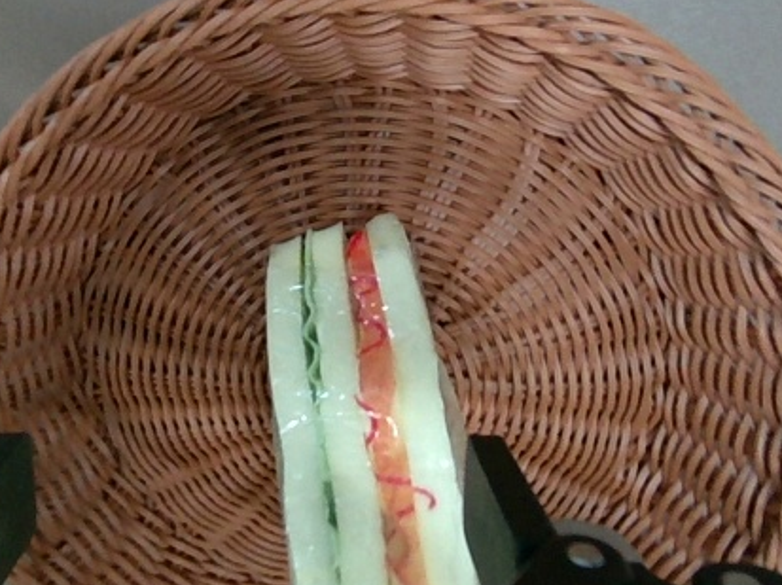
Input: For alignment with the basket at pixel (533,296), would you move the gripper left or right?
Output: right
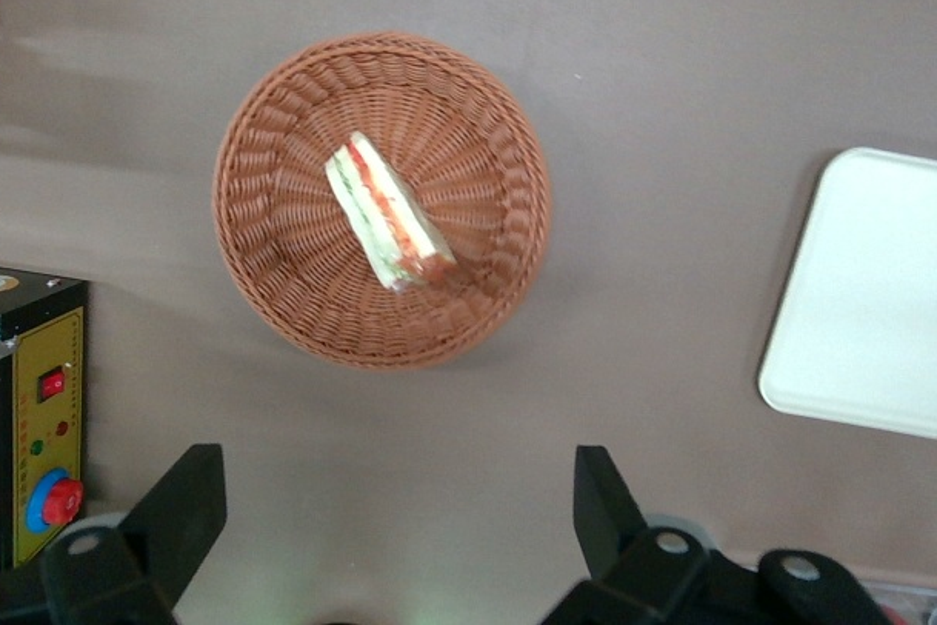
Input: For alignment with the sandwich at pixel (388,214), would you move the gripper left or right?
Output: left
